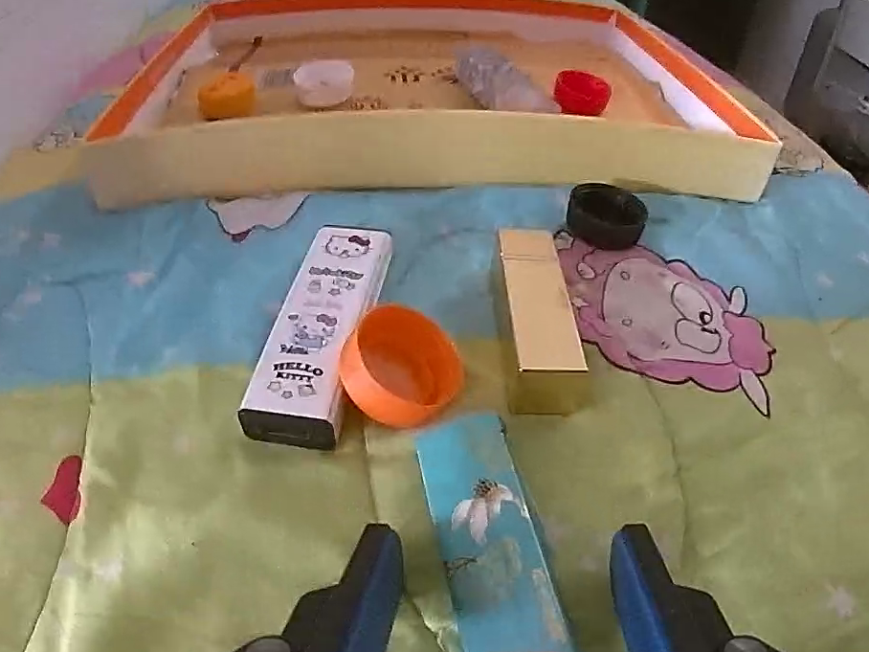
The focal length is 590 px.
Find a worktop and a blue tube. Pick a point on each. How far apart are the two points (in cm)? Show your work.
Worktop: pixel (803, 484), depth ≈ 15.3 cm
Blue tube: pixel (505, 580), depth ≈ 11.5 cm
Difference in the image plane ≈ 8.6 cm
Depth difference = 15.3 − 11.5 = 3.8 cm
Straight-line distance = √(difference in the image plane² + depth difference²) = √(8.6² + 3.8²) = 9.4 cm
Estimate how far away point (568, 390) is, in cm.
15.1
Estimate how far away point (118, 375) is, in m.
0.143
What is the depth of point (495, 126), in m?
0.206
